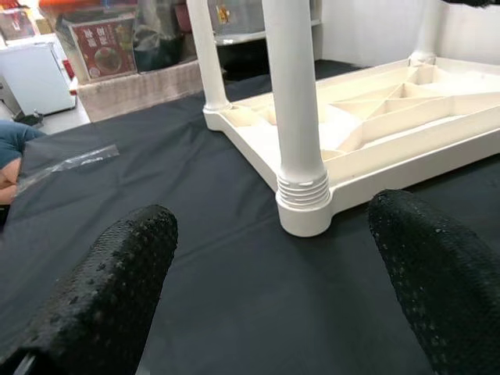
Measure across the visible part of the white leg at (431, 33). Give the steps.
True size ≈ 3.8 cm
Edges: (419, 31), (439, 35)
Size in the image = sqrt((439 - 419)^2 + (35 - 31)^2) = 20 px
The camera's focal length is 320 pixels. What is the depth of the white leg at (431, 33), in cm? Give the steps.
Depth = focal length * true size / size in the image = 320 * 3.8 / 20 = 60.8 cm
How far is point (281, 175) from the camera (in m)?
0.271
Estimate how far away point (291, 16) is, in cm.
20.4
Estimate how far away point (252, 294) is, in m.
0.244
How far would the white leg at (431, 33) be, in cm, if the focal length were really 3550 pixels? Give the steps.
Depth = focal length * true size / size in the image = 3550 * 3.8 / 20 = 674.5 cm
